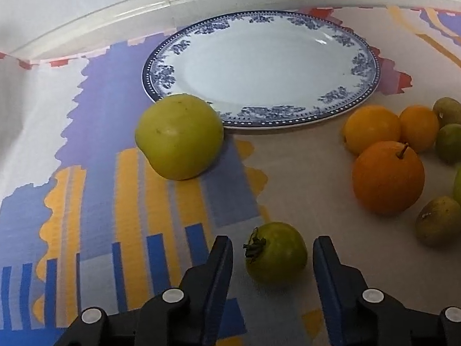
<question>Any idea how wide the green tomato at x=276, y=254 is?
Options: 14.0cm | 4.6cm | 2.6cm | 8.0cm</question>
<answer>2.6cm</answer>
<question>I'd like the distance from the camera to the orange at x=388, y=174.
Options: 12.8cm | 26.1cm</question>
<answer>12.8cm</answer>
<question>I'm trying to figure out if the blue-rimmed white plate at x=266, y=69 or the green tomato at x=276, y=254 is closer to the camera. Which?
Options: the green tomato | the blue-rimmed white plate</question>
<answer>the green tomato</answer>
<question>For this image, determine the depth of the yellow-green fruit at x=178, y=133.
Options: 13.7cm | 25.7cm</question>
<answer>13.7cm</answer>
